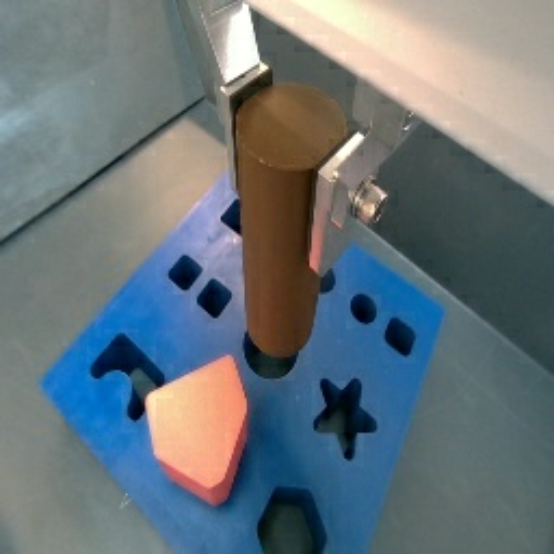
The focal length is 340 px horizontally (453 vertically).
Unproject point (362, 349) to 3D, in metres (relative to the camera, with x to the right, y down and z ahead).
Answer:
(0.072, 0.043, 0.266)

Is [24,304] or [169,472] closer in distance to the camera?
[169,472]

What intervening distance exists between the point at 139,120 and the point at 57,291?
192 mm

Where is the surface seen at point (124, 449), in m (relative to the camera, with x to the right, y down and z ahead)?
(-0.097, 0.086, 0.222)

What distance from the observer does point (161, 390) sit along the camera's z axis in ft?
0.624

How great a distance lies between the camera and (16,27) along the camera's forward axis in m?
0.357

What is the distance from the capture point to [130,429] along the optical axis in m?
0.228

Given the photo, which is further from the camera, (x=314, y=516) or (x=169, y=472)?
(x=314, y=516)

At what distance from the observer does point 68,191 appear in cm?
38.0

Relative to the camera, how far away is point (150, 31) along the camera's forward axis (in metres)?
0.436

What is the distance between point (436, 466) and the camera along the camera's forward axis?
0.912 feet

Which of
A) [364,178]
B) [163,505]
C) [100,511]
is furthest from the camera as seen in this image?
[100,511]

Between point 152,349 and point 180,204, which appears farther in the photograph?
point 180,204

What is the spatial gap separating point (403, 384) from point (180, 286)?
0.198m

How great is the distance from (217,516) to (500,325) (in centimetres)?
30.2

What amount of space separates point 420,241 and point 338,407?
16.8cm

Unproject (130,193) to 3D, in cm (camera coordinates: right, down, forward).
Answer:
(-16.3, -7.3, 39.1)

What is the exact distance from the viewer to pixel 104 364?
259 mm

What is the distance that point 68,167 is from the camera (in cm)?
38.1

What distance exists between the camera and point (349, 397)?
0.894ft

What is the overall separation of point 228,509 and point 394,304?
178 mm

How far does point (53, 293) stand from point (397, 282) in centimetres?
32.6

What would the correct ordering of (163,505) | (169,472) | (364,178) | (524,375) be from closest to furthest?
(364,178)
(169,472)
(163,505)
(524,375)
